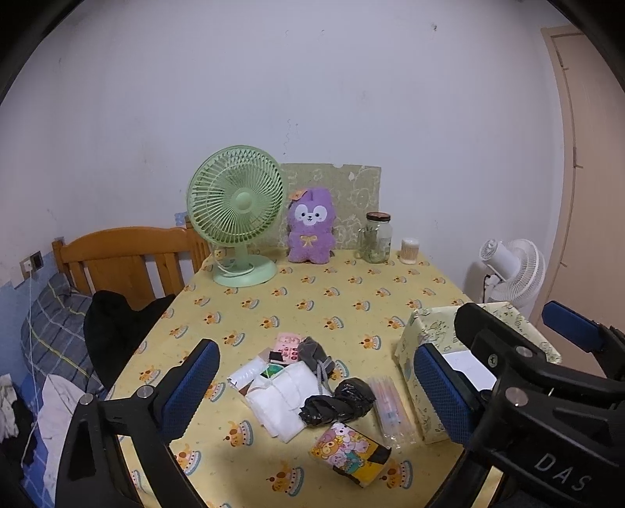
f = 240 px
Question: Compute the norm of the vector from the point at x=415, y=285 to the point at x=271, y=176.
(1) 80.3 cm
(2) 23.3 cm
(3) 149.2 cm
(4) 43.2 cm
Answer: (4)

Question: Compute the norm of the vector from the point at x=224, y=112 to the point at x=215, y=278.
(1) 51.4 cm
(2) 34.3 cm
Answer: (1)

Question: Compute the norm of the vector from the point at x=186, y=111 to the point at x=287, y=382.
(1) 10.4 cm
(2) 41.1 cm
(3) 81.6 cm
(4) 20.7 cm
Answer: (3)

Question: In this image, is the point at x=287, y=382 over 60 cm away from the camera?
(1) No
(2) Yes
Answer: (1)

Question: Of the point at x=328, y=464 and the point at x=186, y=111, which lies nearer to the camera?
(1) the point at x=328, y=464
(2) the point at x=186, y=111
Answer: (1)

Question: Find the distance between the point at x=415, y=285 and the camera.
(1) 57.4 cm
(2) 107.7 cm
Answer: (1)

